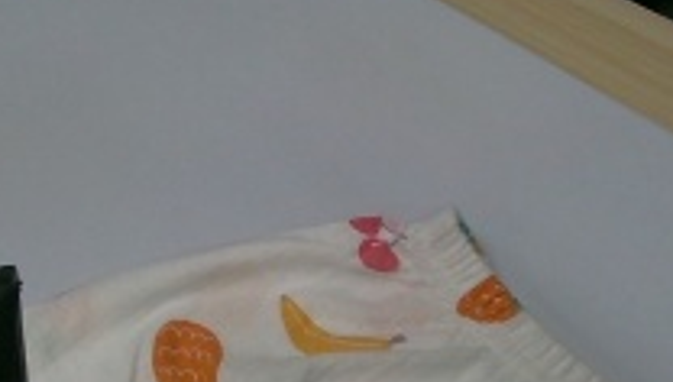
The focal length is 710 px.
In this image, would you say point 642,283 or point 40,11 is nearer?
point 642,283

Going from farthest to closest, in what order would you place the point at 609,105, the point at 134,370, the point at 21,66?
the point at 21,66
the point at 609,105
the point at 134,370

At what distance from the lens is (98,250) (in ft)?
0.884

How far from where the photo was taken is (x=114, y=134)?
315 mm

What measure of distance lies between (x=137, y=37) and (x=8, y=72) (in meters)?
0.067

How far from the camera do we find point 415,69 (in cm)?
33.6

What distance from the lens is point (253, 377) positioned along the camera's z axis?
22.6 cm

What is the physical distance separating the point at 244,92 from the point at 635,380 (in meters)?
0.204

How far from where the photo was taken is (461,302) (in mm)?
239

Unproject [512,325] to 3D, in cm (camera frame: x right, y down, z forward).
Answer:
(5.7, 4.4, 23.1)

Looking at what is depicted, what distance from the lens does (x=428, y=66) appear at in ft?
1.105

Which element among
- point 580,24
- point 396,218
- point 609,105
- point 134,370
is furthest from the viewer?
point 580,24

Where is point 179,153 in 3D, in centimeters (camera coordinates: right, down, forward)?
(-6.9, -1.6, 30.5)

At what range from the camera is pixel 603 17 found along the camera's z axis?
1.288 ft

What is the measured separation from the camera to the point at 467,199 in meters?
0.281

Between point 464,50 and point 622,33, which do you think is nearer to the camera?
point 464,50

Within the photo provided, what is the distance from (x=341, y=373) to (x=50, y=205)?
14.6 centimetres

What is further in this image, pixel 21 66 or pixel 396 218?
pixel 21 66

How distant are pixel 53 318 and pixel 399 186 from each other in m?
0.142

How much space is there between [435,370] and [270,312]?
6.1 cm

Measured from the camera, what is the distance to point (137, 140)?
12.26 inches

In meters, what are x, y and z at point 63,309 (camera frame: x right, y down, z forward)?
(-0.099, 0.043, 0.246)

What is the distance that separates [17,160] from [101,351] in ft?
0.376
